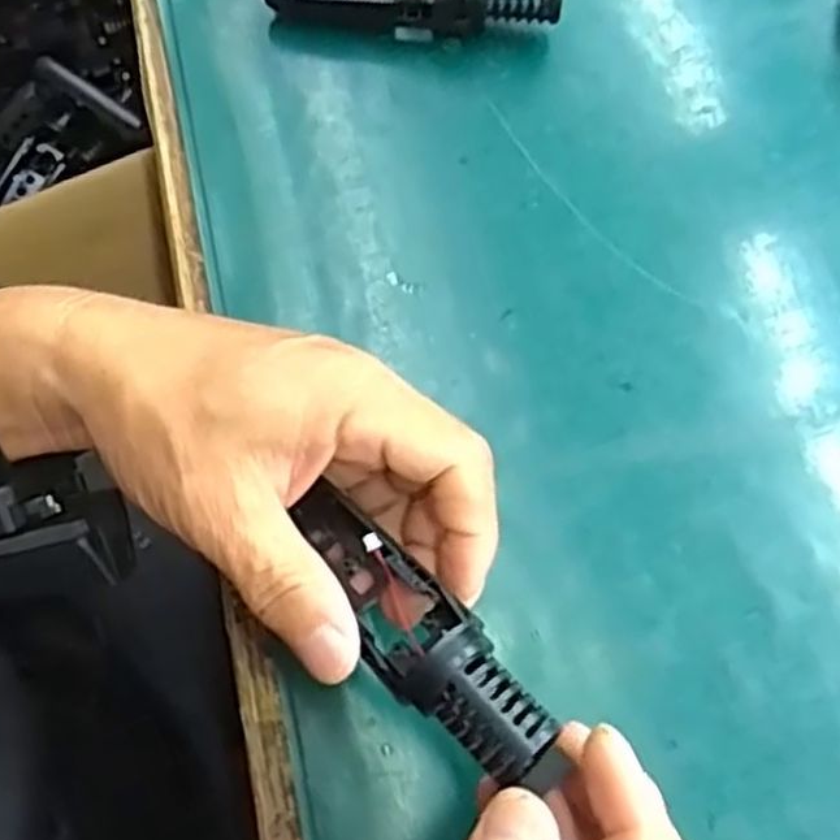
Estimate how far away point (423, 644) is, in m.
0.265
